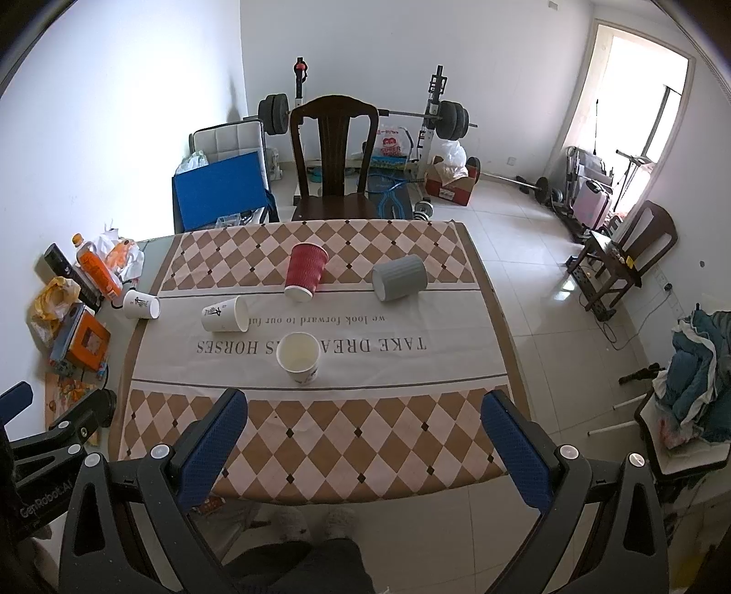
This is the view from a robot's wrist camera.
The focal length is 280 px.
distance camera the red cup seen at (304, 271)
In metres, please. 0.59 meters
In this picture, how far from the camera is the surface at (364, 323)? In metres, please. 0.60 meters
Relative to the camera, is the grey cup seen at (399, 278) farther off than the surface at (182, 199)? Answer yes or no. No
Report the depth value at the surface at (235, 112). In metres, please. 1.61 meters
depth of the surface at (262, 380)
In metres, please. 0.51 meters
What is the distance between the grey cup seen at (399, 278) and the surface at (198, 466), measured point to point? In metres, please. 0.54 meters
